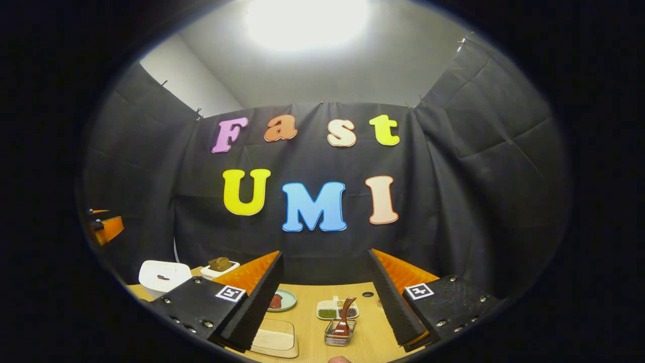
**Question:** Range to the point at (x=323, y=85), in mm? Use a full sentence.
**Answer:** In this image, the depth of the point at (x=323, y=85) is roughly 2211 mm.

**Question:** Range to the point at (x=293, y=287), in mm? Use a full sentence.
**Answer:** In this image, the depth of the point at (x=293, y=287) is roughly 696 mm.

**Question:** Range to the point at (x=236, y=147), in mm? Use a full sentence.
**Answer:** In this image, the depth of the point at (x=236, y=147) is roughly 1061 mm.

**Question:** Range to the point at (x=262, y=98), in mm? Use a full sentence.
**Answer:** In this image, the depth of the point at (x=262, y=98) is roughly 2566 mm.

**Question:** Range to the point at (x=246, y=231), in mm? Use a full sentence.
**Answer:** In this image, the depth of the point at (x=246, y=231) is roughly 889 mm.

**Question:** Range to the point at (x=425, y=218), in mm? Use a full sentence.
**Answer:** In this image, the depth of the point at (x=425, y=218) is roughly 760 mm.

